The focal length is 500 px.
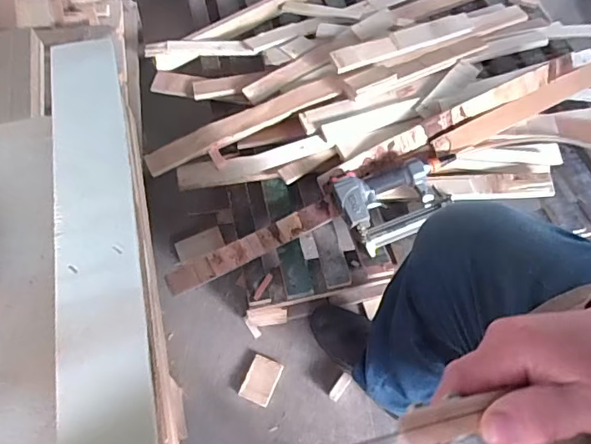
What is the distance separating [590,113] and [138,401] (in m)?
1.154

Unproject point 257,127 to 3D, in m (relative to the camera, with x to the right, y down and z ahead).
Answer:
(-0.083, -0.206, 1.083)

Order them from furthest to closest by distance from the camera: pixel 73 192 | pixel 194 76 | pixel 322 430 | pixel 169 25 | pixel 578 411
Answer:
pixel 169 25, pixel 194 76, pixel 322 430, pixel 73 192, pixel 578 411

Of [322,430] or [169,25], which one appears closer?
[322,430]

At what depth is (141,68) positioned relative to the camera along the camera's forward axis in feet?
4.194

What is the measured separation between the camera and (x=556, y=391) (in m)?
0.261

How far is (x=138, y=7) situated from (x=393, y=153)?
87.9 cm

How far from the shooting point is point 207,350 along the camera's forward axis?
1.001 m

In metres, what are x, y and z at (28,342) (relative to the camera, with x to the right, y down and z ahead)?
(-0.204, 0.092, 0.382)

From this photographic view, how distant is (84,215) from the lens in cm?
38.4

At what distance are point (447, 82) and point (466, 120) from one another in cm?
11.5

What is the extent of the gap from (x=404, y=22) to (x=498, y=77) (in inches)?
11.34

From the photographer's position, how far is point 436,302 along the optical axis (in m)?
0.574

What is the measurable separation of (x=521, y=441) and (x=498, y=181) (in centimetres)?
82.6

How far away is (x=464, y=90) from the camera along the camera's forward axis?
43.16 inches

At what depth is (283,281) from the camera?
95.0cm

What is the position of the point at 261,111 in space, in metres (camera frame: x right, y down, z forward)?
(-0.074, -0.241, 1.085)

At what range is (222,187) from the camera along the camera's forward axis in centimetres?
105.6

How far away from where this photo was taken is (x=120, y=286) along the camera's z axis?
0.352 meters

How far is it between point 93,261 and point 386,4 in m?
1.194

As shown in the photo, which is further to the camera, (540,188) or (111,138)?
(540,188)

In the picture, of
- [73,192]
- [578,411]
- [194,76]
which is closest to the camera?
[578,411]

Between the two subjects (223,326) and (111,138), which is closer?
(111,138)
